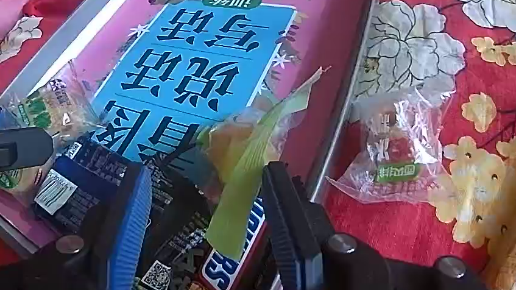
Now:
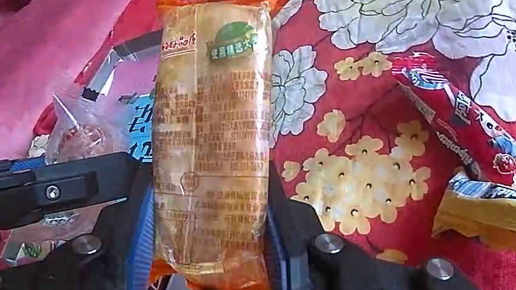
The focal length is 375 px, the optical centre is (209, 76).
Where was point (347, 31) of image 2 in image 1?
[480, 7]
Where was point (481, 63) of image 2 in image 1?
out of view
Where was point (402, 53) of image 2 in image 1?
out of view
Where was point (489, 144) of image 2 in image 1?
out of view
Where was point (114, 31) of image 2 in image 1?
out of view
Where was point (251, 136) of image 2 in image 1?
moved
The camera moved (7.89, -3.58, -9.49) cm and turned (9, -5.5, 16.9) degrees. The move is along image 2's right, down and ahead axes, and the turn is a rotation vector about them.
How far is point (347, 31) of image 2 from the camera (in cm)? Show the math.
In image 1: (480, 7)
Lens distortion: too large to triangulate
Estimated depth ≈ 29.6 cm
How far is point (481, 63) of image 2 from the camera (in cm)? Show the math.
In image 1: out of view, so can't triangulate
Estimated depth ≈ 18.7 cm
